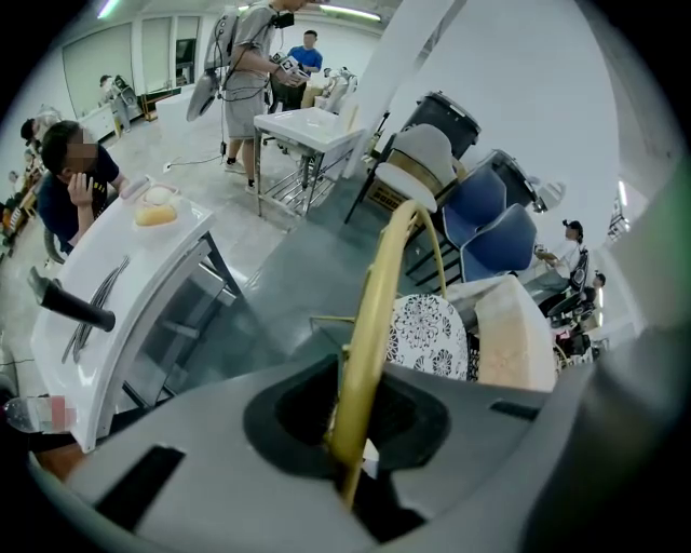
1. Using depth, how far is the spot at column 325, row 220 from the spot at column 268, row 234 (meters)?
roughly 0.373 meters
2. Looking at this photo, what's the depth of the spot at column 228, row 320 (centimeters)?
roughly 64.0 centimeters
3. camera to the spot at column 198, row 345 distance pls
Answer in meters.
roughly 0.555 meters
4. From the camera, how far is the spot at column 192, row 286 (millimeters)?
roughly 570 millimeters
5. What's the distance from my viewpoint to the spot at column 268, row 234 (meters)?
roughly 0.945 meters
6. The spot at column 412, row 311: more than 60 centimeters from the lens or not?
no
